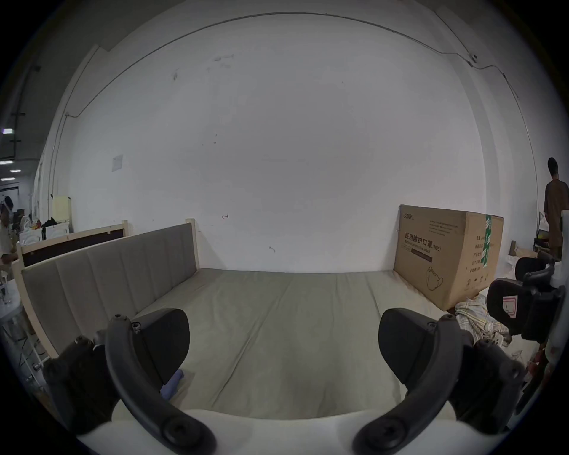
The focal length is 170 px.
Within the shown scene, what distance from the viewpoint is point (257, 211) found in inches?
43.93

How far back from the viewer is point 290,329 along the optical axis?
579mm

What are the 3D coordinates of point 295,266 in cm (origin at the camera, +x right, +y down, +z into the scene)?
(7.6, 26.5, 115.5)

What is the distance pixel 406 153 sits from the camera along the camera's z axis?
96.0 centimetres

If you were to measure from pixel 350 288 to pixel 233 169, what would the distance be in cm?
106.5

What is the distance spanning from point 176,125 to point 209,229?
95.3 centimetres

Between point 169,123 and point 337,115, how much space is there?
4.507 ft

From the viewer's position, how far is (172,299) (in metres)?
0.722

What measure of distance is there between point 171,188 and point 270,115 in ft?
3.112

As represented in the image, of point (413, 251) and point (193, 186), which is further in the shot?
point (193, 186)

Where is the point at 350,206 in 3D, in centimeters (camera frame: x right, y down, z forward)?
(44.0, -14.6, 106.4)

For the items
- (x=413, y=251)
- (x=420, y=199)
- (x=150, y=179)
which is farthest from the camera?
(x=150, y=179)

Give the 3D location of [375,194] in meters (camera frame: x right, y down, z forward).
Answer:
(0.621, -0.236, 1.037)

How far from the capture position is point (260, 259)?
116.7cm

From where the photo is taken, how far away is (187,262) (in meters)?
1.022

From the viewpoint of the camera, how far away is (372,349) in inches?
17.05

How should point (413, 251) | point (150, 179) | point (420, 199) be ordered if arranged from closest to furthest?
1. point (413, 251)
2. point (420, 199)
3. point (150, 179)

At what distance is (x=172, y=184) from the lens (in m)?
1.133

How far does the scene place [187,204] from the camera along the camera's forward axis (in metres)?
1.147

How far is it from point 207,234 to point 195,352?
88.3cm

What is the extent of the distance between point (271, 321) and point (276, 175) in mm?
856

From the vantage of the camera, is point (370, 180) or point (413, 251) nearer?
point (413, 251)
